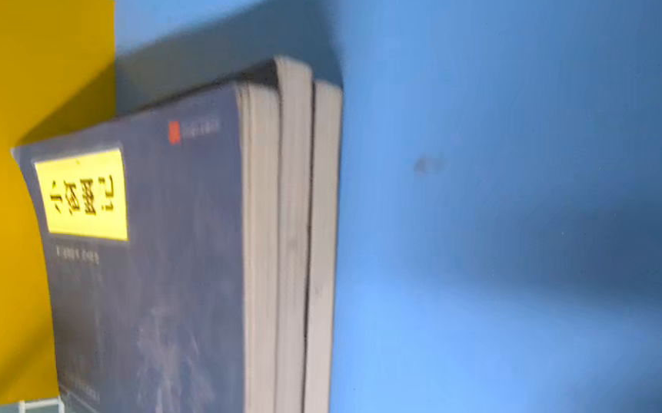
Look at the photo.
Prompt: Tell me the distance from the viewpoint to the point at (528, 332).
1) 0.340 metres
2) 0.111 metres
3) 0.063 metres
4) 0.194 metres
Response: 2

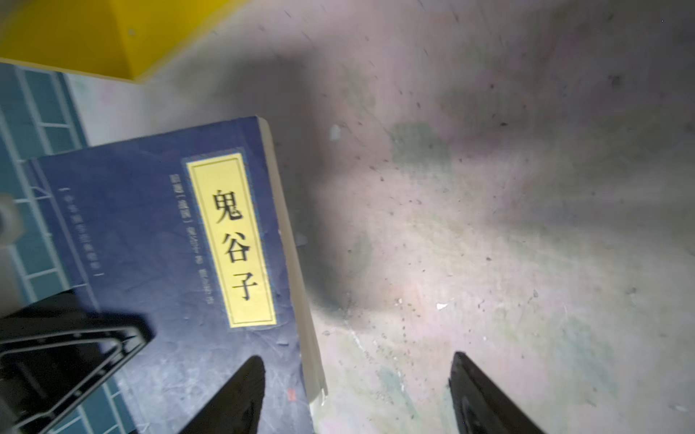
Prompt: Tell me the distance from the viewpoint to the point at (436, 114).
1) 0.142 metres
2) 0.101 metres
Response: 1

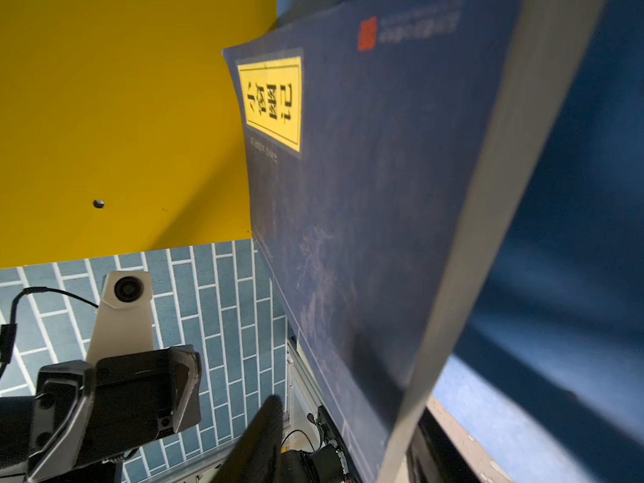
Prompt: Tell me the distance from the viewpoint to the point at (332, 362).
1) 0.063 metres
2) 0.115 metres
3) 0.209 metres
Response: 2

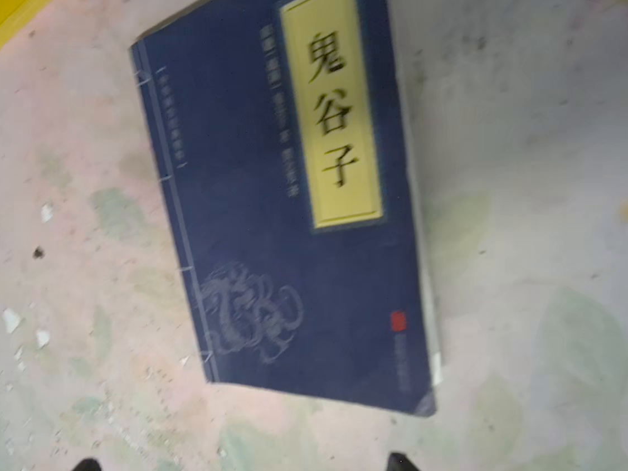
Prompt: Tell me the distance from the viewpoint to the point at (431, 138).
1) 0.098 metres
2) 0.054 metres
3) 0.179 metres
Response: 3

